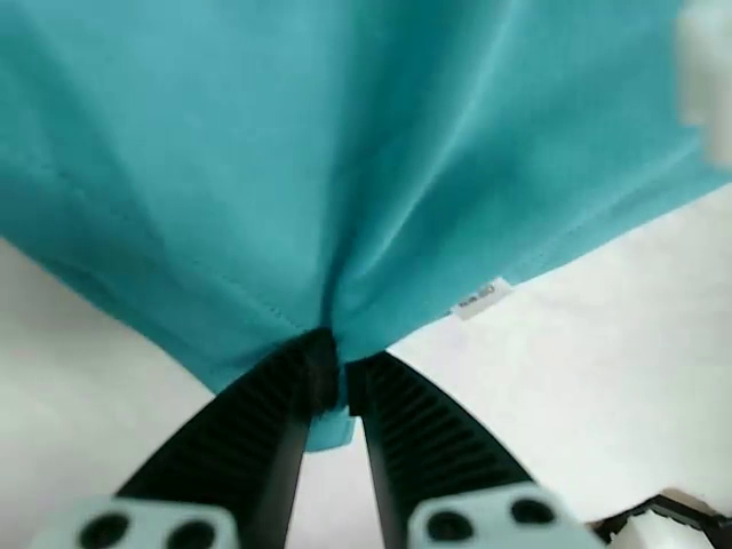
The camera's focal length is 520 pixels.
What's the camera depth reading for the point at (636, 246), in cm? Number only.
13.3
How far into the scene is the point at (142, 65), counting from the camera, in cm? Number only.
9.6
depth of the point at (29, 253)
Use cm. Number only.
11.0
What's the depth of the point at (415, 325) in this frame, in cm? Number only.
12.6
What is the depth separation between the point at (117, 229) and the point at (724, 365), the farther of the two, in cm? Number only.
5.5
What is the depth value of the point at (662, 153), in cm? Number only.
11.4
